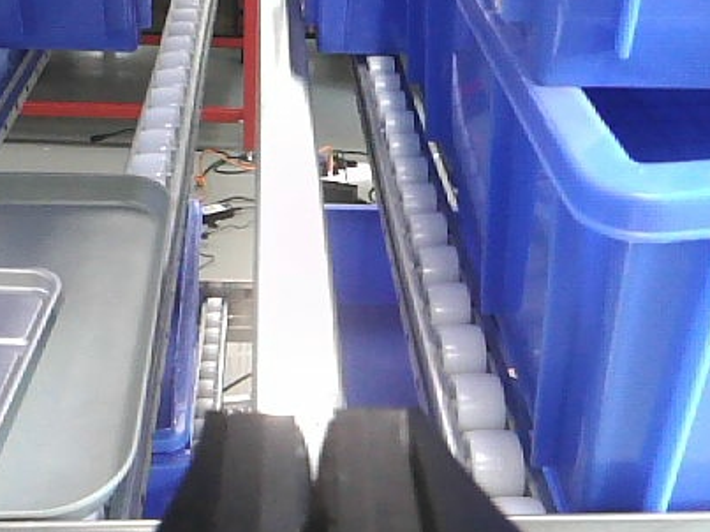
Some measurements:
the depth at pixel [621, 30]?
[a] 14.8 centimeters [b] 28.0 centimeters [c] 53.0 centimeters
b
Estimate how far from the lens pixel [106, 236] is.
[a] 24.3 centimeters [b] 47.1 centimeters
b
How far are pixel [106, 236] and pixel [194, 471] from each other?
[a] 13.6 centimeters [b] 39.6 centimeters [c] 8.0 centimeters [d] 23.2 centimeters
b
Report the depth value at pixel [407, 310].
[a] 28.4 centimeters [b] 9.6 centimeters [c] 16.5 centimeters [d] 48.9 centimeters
d
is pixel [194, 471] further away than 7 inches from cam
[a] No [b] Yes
a
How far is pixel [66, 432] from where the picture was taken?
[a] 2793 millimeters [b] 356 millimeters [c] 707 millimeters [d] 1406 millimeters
b
